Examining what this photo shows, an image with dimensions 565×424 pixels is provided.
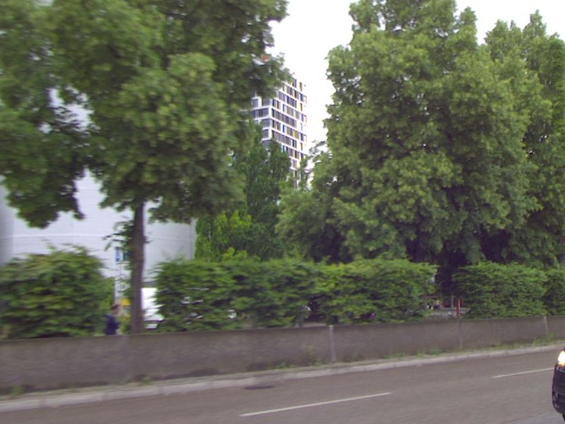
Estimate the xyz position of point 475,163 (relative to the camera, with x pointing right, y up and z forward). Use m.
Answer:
(6.17, 1.47, 20.88)

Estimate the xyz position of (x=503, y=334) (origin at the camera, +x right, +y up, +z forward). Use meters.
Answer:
(6.70, -3.56, 19.39)

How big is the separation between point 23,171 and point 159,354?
5.07m

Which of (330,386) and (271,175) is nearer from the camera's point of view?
(330,386)

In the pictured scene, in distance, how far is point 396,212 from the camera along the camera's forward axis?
19.6 meters

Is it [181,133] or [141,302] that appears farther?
[141,302]

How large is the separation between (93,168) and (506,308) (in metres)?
13.1

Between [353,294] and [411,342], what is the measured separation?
1.93 meters

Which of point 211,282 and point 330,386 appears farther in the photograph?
point 211,282

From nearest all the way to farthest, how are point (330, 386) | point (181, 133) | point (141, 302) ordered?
point (330, 386), point (181, 133), point (141, 302)

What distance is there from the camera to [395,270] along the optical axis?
17445 millimetres

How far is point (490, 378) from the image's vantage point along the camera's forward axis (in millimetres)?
11688

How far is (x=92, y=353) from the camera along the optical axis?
1150 centimetres

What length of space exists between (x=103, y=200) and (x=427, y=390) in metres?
7.94

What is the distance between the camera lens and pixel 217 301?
14461 mm

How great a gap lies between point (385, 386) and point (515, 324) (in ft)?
34.6

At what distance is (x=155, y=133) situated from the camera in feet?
42.5

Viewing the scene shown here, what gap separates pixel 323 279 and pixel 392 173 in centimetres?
523

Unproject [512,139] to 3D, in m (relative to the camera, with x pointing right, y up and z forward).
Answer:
(7.52, 2.26, 21.41)

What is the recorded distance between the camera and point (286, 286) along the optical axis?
610 inches

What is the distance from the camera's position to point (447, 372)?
43.0 feet

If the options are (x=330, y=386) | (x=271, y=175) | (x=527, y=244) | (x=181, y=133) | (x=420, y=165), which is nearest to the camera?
(x=330, y=386)

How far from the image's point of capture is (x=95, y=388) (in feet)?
36.0
